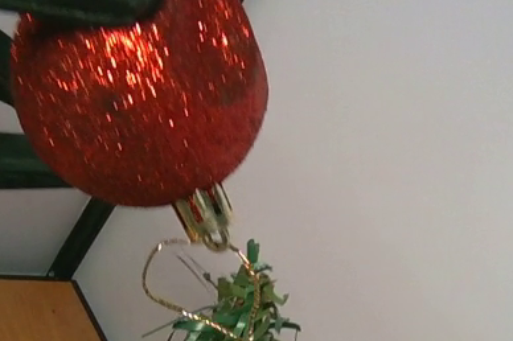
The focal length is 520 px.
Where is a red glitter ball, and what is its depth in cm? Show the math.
Pixel: (143, 114)
Edges: (30, 139), (254, 40)
Size in the image = sqrt((254 - 30)^2 + (139 - 40)^2) = 245 px
True size: about 4.3 cm
Distance = focal length * true size / size in the image = 520 * 4.3 / 245 = 9.1 cm
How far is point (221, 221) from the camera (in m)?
0.103
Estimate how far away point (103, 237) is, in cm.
85.5
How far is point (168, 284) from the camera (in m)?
0.752
